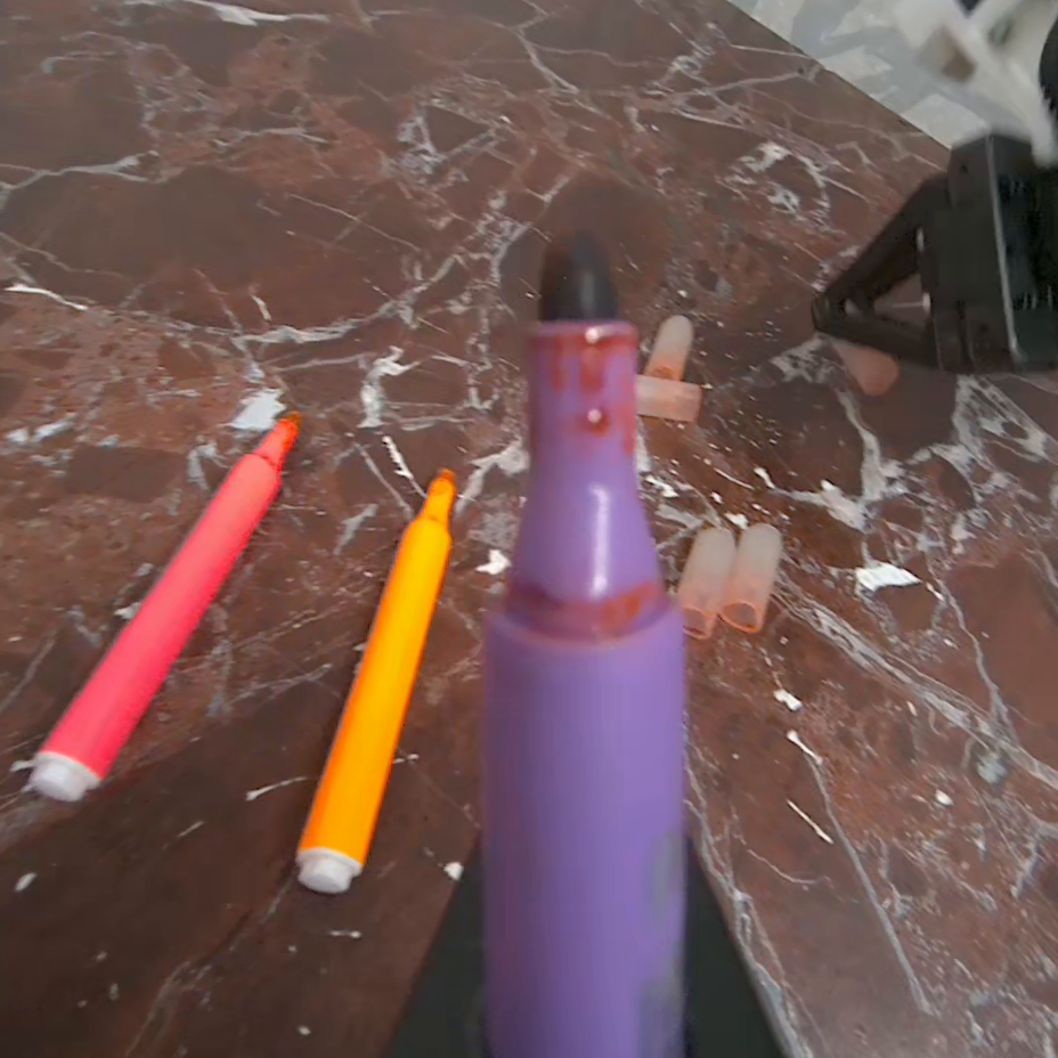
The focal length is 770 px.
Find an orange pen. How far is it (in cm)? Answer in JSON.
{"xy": [379, 672], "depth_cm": 21.3}
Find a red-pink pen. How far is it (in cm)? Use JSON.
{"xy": [168, 611], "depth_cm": 20.9}
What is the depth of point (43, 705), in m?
0.20
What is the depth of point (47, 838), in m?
0.18
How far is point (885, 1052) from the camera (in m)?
0.20
